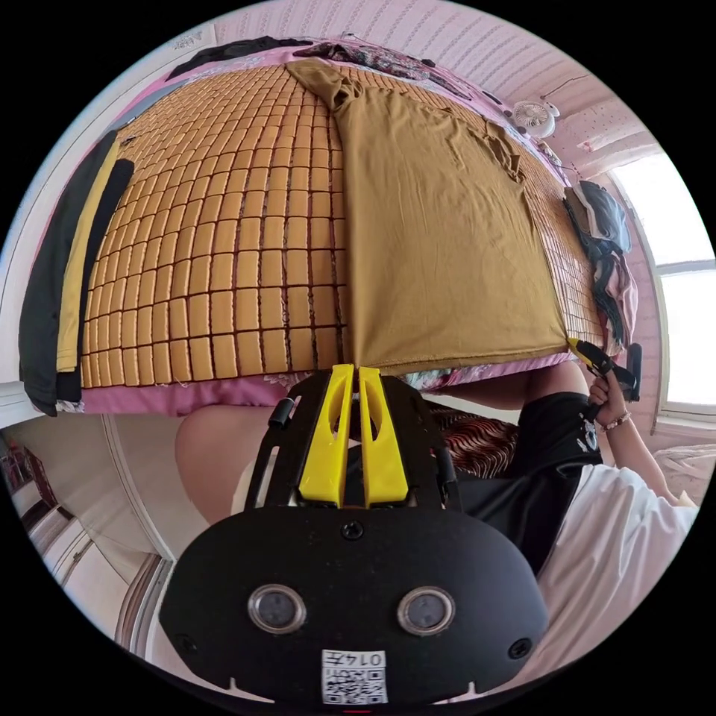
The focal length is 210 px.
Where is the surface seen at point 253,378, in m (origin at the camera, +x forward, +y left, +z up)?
(0.171, 0.094, -0.011)

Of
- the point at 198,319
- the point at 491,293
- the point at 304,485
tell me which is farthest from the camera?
the point at 491,293

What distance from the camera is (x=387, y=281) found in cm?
19.6

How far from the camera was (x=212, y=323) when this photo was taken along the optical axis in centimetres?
15.2

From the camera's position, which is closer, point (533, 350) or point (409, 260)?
point (409, 260)

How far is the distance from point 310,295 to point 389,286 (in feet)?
0.254

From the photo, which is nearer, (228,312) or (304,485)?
(304,485)

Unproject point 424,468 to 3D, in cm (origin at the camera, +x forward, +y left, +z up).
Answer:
(6.7, -2.3, -3.6)

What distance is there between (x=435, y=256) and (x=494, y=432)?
35.4 centimetres

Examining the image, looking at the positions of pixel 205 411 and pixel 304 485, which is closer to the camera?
pixel 304 485

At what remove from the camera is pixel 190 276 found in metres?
0.144

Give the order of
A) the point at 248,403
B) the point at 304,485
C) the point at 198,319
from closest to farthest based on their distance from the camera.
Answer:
the point at 304,485, the point at 198,319, the point at 248,403

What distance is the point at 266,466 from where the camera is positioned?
6.7cm

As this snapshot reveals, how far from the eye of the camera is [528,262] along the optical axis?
27.7 cm

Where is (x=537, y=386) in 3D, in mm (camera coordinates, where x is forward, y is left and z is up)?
(395, -426, -49)

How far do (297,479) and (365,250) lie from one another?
199mm

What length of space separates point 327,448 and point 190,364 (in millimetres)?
159

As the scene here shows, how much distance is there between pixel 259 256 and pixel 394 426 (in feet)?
0.600

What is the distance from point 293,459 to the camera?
0.225 ft

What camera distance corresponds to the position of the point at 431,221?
214 millimetres

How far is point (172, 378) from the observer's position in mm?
146

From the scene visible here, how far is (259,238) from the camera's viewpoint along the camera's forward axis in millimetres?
162

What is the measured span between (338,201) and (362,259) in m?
0.077
